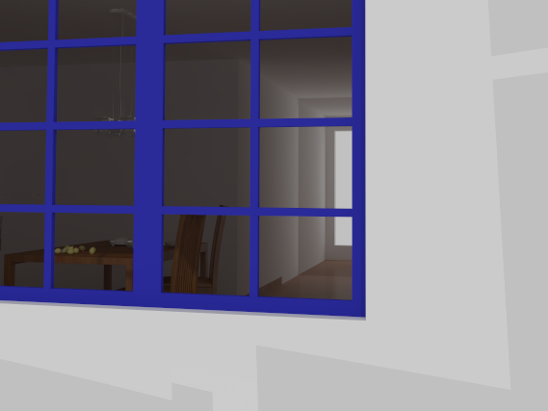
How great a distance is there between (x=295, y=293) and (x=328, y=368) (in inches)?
272

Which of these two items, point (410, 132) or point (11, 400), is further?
point (11, 400)

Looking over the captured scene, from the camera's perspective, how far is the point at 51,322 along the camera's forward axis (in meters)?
3.32

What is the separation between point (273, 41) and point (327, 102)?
5.20 m

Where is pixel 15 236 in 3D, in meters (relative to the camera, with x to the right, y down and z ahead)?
(-2.75, 0.33, 8.98)

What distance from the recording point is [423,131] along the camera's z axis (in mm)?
3044

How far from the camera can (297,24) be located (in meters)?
6.75

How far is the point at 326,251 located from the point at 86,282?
685cm

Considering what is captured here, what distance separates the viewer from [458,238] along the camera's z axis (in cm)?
303

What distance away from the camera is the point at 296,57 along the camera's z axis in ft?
27.6

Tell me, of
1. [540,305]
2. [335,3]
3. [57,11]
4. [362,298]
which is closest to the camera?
[540,305]

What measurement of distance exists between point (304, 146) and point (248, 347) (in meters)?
9.68

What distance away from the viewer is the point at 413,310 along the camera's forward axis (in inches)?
120

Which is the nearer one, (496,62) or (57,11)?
(496,62)

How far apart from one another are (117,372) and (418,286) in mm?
1178

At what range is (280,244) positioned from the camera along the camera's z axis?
427 inches

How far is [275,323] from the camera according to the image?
10.3 feet

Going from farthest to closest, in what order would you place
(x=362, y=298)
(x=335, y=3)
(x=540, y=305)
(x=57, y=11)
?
(x=335, y=3), (x=57, y=11), (x=362, y=298), (x=540, y=305)

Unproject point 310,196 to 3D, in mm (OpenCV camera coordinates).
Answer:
(561, -139, 13323)

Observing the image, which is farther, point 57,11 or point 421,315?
point 57,11

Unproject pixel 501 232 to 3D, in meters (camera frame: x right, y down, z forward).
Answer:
(0.77, 0.09, 3.00)

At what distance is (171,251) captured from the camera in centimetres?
617

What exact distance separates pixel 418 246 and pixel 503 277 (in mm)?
296
